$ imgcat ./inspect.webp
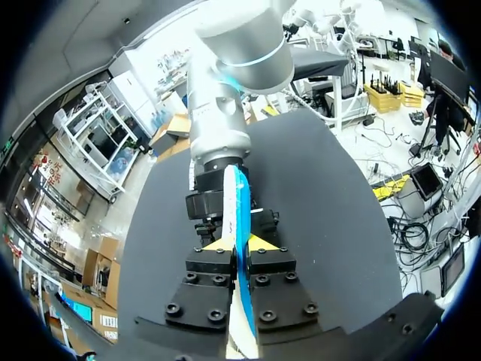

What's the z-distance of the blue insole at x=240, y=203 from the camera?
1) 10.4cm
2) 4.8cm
1
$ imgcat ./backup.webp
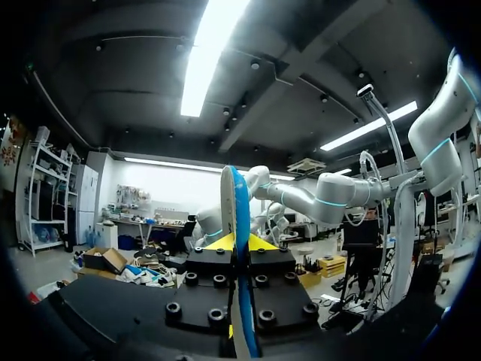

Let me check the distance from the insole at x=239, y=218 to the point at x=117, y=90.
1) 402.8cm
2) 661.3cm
1
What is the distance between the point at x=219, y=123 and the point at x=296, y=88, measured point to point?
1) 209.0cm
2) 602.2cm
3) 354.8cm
1
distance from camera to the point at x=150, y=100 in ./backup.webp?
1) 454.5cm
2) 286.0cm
2
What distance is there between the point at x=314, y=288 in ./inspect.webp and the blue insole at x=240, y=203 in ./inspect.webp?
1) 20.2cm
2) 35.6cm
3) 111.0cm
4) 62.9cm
1
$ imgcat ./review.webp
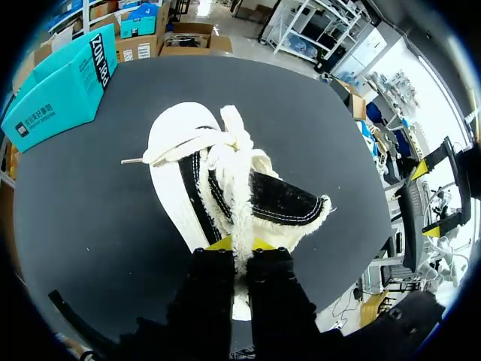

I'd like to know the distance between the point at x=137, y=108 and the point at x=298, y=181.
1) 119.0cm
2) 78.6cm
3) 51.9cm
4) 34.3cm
4
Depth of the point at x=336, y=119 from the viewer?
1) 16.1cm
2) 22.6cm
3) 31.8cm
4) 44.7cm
4
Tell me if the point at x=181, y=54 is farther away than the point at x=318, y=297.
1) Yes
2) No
1
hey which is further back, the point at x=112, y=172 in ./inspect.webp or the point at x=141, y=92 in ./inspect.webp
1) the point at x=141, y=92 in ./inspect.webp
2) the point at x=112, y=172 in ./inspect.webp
1
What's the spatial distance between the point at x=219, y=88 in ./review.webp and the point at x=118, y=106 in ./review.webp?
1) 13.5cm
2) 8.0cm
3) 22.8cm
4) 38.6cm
3
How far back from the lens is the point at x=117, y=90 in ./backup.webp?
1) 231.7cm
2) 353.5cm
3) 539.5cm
1
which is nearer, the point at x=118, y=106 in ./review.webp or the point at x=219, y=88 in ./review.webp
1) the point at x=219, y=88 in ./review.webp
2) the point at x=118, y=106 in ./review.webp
2
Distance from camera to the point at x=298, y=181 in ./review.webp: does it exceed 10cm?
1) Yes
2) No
1
